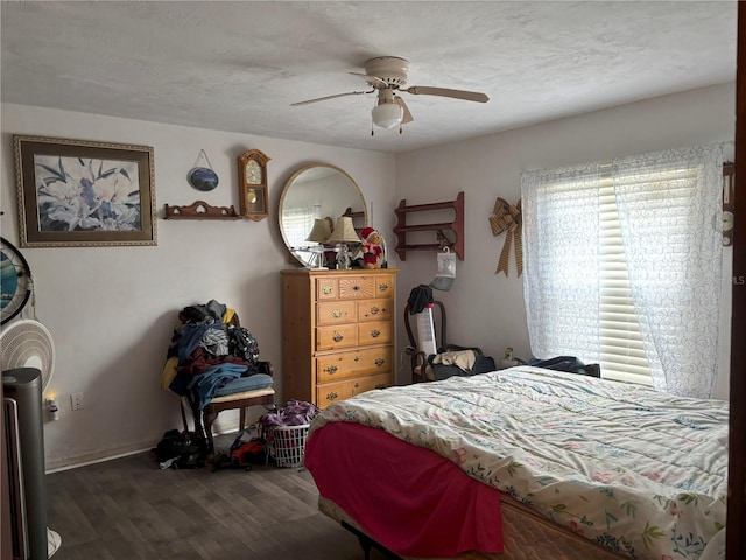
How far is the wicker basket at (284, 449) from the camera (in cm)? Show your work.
Endpoints: (265, 438), (307, 438)
Physical size ≈ 28.7 cm
Size in the image = 307 - 265 = 42 px
Focal length ≈ 540 px
Distance from the camera = focal length · physical size / size in the image = 540 · 28.7 / 42 = 369.0 cm
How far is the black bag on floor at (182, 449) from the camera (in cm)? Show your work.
Endpoints: (152, 449), (206, 449)
Physical size ≈ 37.7 cm
Size in the image = 206 - 152 = 54 px
Distance from the camera = focal length · physical size / size in the image = 540 · 37.7 / 54 = 377.0 cm
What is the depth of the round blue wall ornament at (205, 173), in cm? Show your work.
Endpoints: (198, 153), (217, 187)
Physical size ≈ 30.2 cm
Size in the image = √((217 - 198)² + (187 - 153)²) = 39 px
Distance from the camera = focal length · physical size / size in the image = 540 · 30.2 / 39 = 418.2 cm
